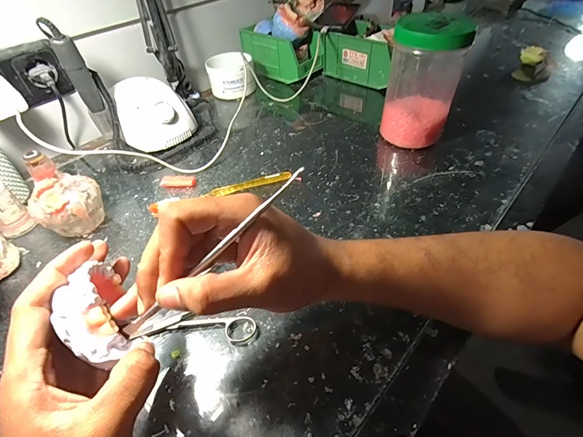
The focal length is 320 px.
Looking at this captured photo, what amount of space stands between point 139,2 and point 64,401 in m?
0.579

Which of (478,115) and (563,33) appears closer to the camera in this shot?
(478,115)

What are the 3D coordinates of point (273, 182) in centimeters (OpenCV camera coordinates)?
(-2.5, -5.0, 45.5)

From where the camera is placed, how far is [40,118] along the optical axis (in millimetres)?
524

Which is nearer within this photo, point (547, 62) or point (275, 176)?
point (275, 176)

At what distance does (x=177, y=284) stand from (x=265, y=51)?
2.101 feet

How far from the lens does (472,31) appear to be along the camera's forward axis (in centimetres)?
39.5

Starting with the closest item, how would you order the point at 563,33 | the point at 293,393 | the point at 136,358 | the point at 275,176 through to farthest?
the point at 136,358
the point at 293,393
the point at 275,176
the point at 563,33

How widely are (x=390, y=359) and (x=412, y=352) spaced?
21 mm

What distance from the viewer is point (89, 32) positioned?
1.688 feet

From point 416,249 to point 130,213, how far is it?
1.188ft

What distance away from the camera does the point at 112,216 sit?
430mm

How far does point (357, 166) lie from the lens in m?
0.474

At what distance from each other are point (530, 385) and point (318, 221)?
906 mm

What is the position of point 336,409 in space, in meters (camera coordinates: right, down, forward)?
(0.036, 0.150, 0.254)

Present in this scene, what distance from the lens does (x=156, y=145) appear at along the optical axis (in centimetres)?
52.3

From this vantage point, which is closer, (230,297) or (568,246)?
(230,297)

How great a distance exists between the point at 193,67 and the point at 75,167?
316 millimetres

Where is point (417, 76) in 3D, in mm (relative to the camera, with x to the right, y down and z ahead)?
(163, -184, 421)

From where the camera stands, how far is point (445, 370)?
0.269 m

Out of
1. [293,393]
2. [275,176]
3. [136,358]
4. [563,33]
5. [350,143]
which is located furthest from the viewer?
[563,33]

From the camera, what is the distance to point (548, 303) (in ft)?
0.805

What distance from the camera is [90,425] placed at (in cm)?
15.5
